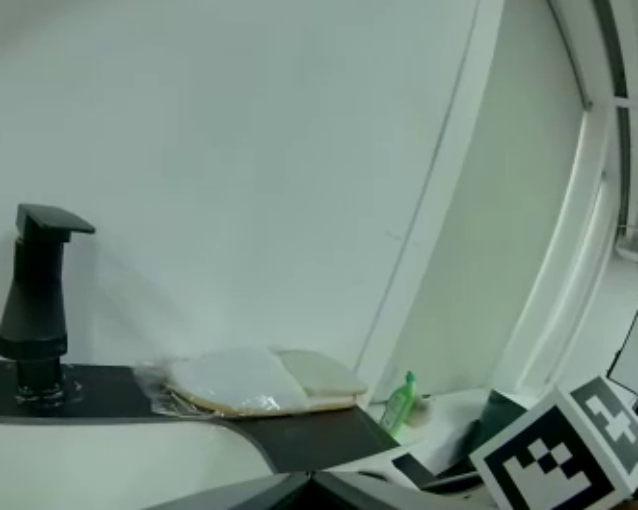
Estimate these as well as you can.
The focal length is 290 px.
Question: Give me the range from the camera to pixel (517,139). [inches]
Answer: 44.2 inches

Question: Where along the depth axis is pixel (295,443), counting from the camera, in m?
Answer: 0.274 meters

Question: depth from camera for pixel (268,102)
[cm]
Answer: 35.2 centimeters

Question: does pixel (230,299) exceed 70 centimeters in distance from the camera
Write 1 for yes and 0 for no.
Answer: 0

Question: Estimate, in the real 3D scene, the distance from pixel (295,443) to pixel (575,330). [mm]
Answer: 3621 millimeters

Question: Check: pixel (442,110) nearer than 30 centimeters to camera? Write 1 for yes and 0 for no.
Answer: 0

